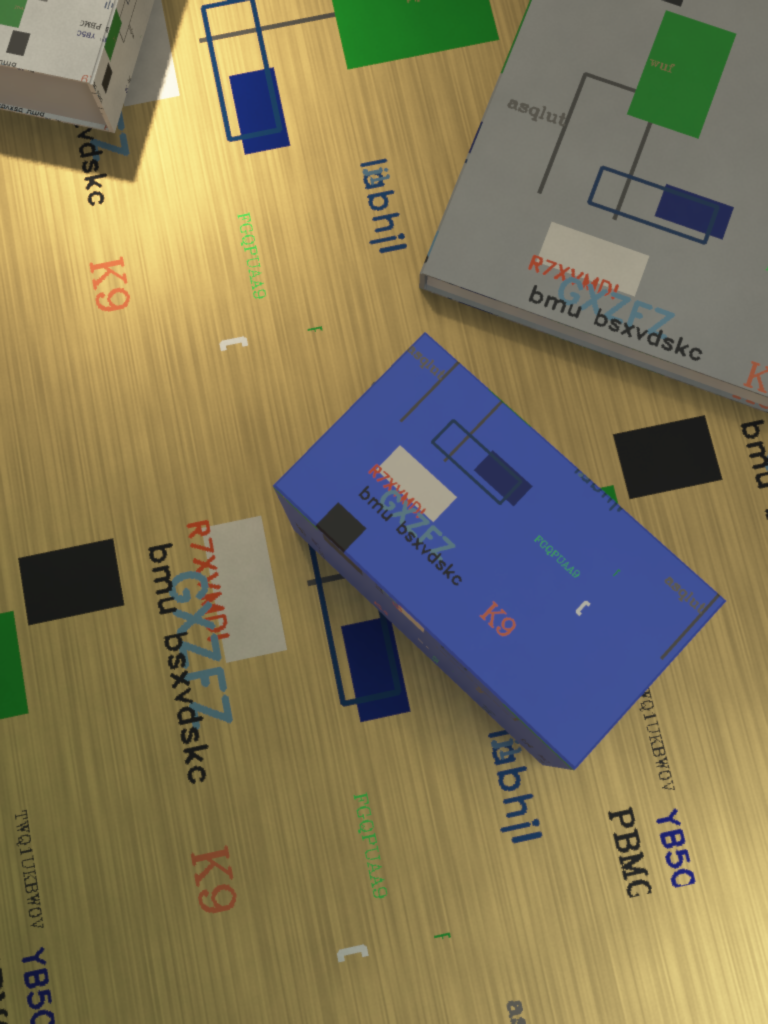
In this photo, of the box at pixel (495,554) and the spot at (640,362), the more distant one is the spot at (640,362).
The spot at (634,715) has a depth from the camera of 416 millimetres.
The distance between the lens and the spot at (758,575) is 425 millimetres.
